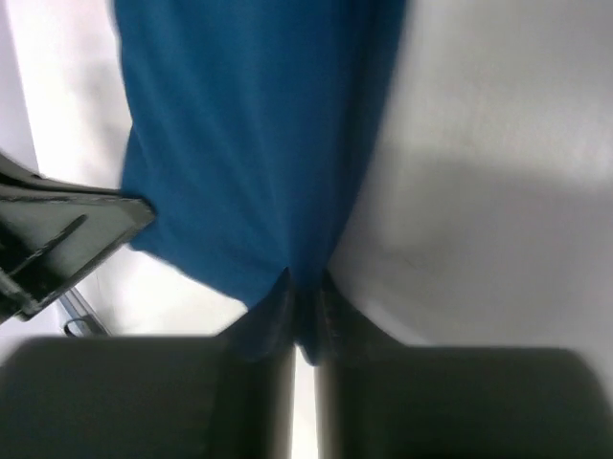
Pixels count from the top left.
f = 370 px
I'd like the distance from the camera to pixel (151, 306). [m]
0.315 m

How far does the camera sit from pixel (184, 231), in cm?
20.2 cm

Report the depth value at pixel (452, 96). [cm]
10.5 cm

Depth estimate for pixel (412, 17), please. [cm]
10.8 cm

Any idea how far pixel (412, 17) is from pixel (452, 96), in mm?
26 mm

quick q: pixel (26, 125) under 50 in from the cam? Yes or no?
yes

